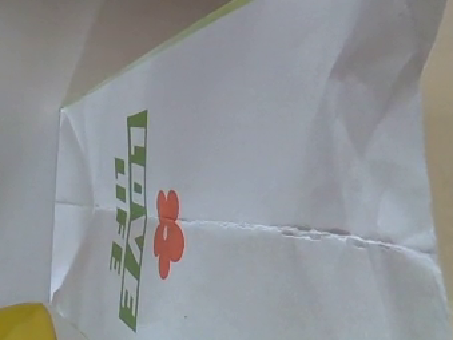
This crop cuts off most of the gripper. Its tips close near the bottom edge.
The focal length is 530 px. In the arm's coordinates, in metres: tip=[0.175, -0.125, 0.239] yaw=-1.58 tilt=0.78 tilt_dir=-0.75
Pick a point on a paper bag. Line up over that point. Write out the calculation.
Paper bag: pixel (246, 257)
Spot straight below the gripper: (266, 329)
Error right in the image ≈ 0.011 m (as if seen from straight overhead; perspective puts the point's pixel left of the landing spot)
Error up in the image ≈ 0.009 m
Image right, in the arm's axes = (cos(yaw), sin(yaw)) = (cos(-1.58), sin(-1.58)) = (-0.009, -1.000)
Image up, in the arm's axes = (-sin(yaw), cos(yaw)) = (1.000, -0.009)
Move = error right * image right + error up * image up = 0.011 * (-0.009, -1.000) + 0.009 * (1.000, -0.009) = (0.009, -0.011) m
New position = tip + move = (0.175, -0.125) + (0.009, -0.011) = (0.184, -0.136) m
Length of the move = sqrt(0.009^2 + (-0.011)^2) = 0.014 m
Lined up to begin with (within 0.02 m)? 0.014 < 0.02, so yes
